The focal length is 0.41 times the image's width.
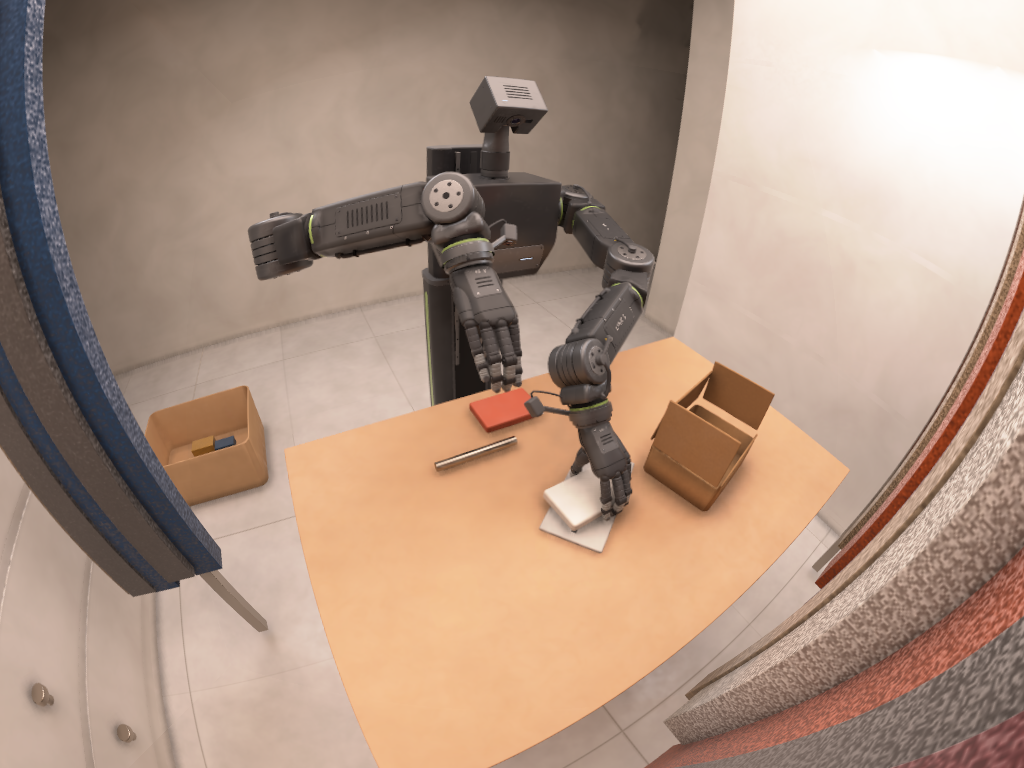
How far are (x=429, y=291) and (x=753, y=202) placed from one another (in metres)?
1.413

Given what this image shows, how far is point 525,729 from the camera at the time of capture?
0.352 metres

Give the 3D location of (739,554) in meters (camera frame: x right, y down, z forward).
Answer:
(0.357, 0.268, 0.547)

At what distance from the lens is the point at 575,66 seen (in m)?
2.506

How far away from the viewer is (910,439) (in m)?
1.055

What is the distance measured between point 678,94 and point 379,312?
3364 mm

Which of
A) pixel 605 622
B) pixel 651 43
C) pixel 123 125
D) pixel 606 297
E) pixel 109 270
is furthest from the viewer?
pixel 651 43

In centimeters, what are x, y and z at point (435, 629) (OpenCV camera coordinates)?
(-9.5, 30.6, 45.1)

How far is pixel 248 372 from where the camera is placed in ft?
6.997

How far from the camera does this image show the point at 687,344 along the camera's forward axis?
6.674 feet

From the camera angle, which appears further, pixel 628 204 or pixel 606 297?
pixel 628 204

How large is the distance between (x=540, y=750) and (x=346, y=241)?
127.4cm

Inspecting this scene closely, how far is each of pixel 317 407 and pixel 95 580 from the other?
1.364 meters

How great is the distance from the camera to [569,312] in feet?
9.605

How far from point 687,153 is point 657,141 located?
4.551 feet

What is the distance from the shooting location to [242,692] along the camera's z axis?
0.831m

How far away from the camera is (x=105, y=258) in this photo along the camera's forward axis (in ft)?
5.321

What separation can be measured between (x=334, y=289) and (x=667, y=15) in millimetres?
3709

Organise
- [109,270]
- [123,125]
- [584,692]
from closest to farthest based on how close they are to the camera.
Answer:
[584,692], [123,125], [109,270]

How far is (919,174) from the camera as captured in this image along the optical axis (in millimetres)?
787

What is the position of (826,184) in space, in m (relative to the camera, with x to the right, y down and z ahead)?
(1.198, -0.760, 1.135)

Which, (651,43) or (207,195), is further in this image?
(651,43)
